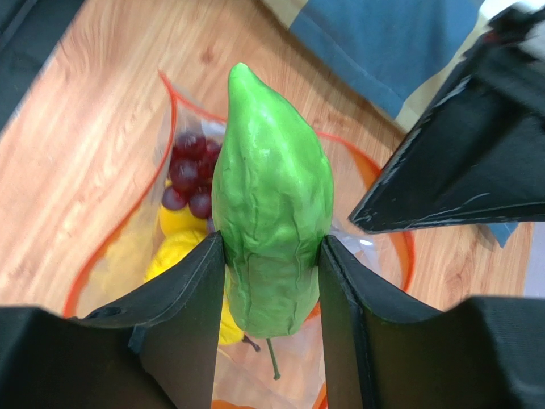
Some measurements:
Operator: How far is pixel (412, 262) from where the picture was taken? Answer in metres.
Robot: 0.479 metres
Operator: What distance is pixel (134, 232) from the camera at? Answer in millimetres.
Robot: 328 millimetres
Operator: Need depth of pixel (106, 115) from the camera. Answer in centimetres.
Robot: 32.5 centimetres
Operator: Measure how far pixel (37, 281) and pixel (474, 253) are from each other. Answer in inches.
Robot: 21.4 inches
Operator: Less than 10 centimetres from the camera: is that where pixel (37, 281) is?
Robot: No
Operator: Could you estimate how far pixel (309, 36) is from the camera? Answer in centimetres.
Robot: 37.4 centimetres
